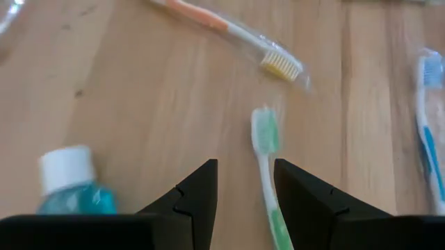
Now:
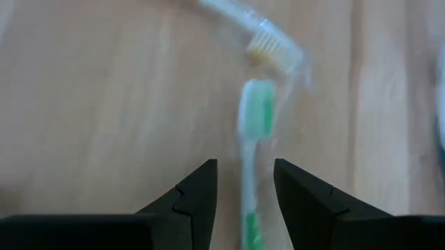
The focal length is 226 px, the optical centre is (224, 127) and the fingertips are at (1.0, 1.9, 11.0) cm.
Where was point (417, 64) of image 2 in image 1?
[397, 74]
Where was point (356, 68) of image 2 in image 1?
[346, 79]
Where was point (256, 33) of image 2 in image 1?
[267, 53]
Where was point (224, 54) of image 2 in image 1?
[243, 68]
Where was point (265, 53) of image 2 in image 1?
[273, 67]
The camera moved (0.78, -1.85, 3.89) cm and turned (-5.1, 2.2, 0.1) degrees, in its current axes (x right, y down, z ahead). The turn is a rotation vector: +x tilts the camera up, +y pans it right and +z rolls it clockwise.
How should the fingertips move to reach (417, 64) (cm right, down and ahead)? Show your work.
In image 1: (397, 74)
Lens distortion: small
Without the rotation = (397, 74) rotated by (5.1, -2.2, -0.1) degrees = (388, 54)
Disparity in x = 388 - 417 = -29 px
Pixels from centre = 388 - 224 = 164 px
Depth = (focal length × move right - pixels from centre × move ahead) / disparity = (226 × 0.78 - 164 × 3.89) / (-29) = (176.28 - 637.96) / (-29) = -461.68 / (-29) = 15.9 cm
Right of the camera ≈ 13.8 cm
Down from the camera ≈ -4.5 cm
Offset = (right, down, depth) - fingertips = (13.8, -4.5, 15.9) - (1.0, 1.9, 11.0) = (12.8, -6.4, 4.9) cm
Between the fingers? no
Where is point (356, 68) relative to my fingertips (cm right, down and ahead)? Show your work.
In image 1: (346, 79)
Lens distortion: small
Without the rotation = (346, 79) rotated by (5.1, -2.2, -0.1) degrees = (338, 58)
Disparity in x = 338 - 356 = -18 px
Pixels from centre = 338 - 224 = 114 px
Depth = (focal length × move right - pixels from centre × move ahead) / disparity = (226 × 0.78 - 114 × 3.89) / (-18) = (176.28 - 443.46) / (-18) = -267.18 / (-18) = 14.8 cm
Right of the camera = (x - centre x) × depth / focal length = (356 - 224) × 14.8 / 226 = 8.6 cm
Down from the camera = (y - centre y) × depth / focal length = (68 - 127) × 14.8 / 226 = -3.9 cm
Offset = (right, down, depth) - fingertips = (8.6, -3.9, 14.8) - (1.0, 1.9, 11.0) = (7.6, -5.8, 3.8) cm
Between the fingers? no
